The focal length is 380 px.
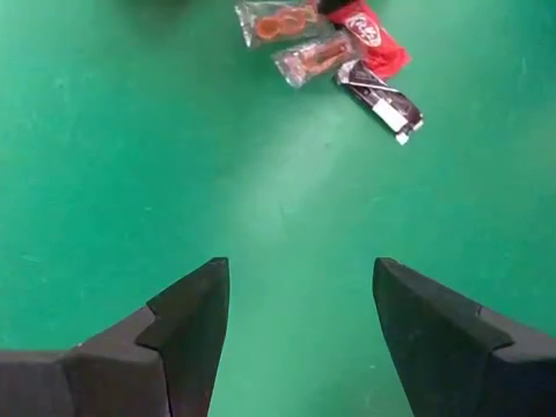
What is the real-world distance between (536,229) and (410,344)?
1.130 feet

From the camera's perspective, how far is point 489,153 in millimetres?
352

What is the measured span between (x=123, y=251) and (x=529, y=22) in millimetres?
440

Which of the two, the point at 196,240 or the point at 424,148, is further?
the point at 424,148

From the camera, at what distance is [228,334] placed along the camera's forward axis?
294mm

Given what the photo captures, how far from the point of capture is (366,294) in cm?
31.7

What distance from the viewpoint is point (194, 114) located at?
12.03 inches

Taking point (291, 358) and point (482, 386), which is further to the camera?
point (291, 358)

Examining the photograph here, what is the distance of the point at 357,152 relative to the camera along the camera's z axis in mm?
328

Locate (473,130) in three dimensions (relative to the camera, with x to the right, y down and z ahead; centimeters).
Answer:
(18.2, -7.3, 35.1)

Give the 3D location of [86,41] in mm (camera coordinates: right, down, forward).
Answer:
(-153, -133, 295)

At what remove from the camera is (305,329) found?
1.001 ft

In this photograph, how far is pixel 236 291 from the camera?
0.298 metres

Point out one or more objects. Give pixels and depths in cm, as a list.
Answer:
- dark bar-shaped wrapper (380, 102): 32.9 cm

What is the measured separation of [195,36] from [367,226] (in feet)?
0.709

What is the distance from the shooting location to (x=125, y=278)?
28.4cm

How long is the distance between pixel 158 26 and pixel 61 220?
0.174 meters

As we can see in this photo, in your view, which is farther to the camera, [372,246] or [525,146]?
[525,146]
